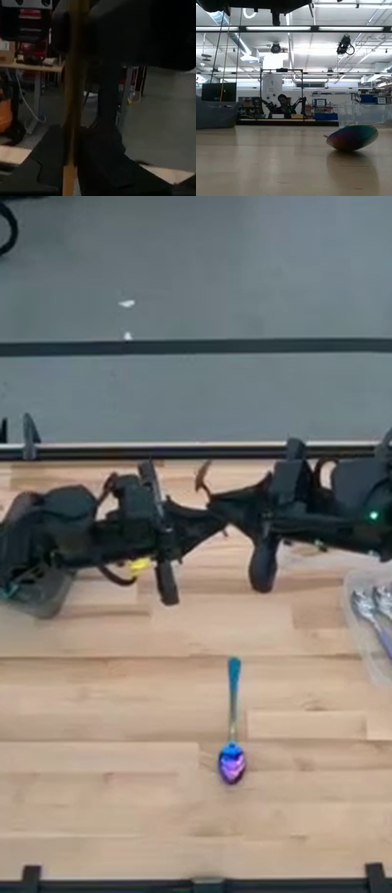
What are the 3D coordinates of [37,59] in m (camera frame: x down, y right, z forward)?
(-0.428, -0.671, 2.731)

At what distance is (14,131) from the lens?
2.572m

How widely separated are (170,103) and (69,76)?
4543 millimetres

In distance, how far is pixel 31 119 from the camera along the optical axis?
295.4cm

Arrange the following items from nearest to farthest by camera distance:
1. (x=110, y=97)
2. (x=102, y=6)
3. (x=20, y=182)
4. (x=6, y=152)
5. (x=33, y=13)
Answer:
(x=20, y=182)
(x=102, y=6)
(x=33, y=13)
(x=110, y=97)
(x=6, y=152)

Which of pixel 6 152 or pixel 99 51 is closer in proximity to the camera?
pixel 99 51

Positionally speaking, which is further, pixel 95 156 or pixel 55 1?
pixel 55 1

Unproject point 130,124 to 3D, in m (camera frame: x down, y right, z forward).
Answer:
(0.345, 0.395, 3.373)

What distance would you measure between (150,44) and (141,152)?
8.864 feet

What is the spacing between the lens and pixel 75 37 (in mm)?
79

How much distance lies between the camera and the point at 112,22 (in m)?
0.077

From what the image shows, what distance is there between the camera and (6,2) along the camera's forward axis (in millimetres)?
160

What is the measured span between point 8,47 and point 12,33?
99.53 inches

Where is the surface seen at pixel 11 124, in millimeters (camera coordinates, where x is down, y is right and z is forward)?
(291, -935, 2606)

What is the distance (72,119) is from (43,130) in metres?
2.817

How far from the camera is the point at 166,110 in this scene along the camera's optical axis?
412.1 cm

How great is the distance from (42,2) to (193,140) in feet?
10.739

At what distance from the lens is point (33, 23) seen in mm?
176

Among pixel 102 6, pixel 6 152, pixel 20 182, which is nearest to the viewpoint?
pixel 20 182

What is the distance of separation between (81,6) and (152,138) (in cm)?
309.3

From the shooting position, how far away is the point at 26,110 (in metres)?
3.120

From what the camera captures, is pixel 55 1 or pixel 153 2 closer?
pixel 153 2

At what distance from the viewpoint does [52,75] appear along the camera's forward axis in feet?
12.920
